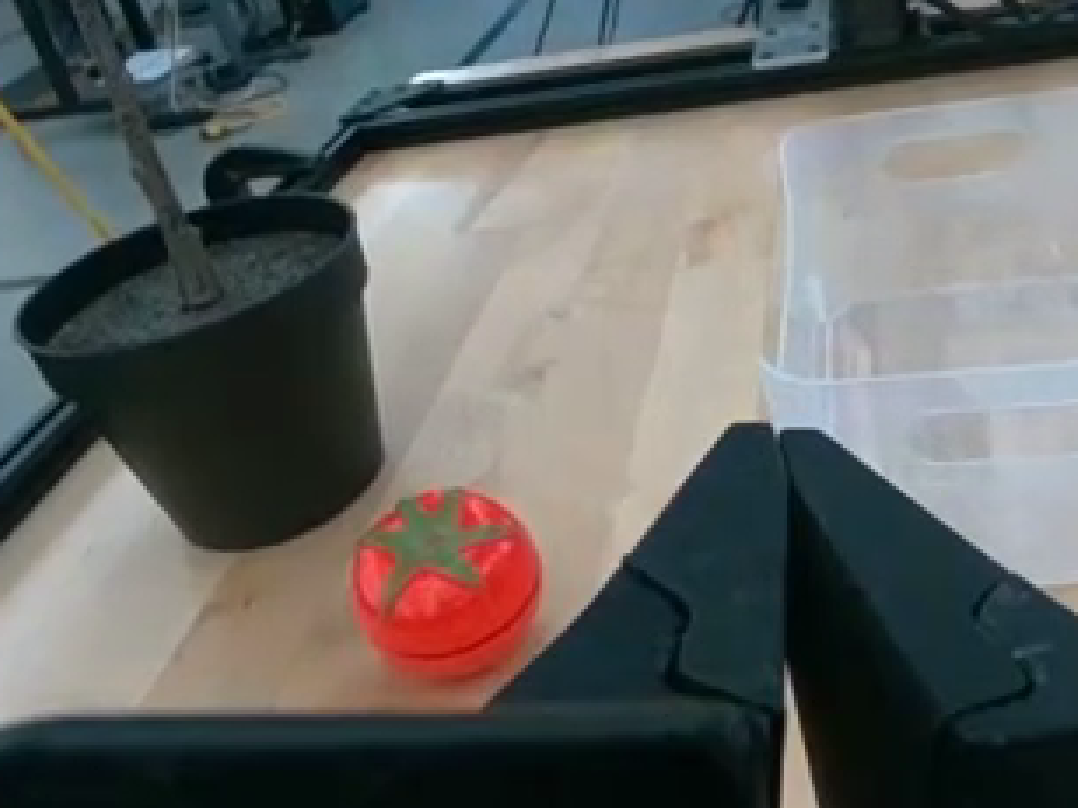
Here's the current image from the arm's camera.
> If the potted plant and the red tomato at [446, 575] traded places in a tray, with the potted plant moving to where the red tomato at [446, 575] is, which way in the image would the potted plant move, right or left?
right
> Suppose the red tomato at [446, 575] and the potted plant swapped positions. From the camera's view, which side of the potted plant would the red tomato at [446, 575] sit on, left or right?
left
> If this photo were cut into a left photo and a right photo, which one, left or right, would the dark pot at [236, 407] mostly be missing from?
right
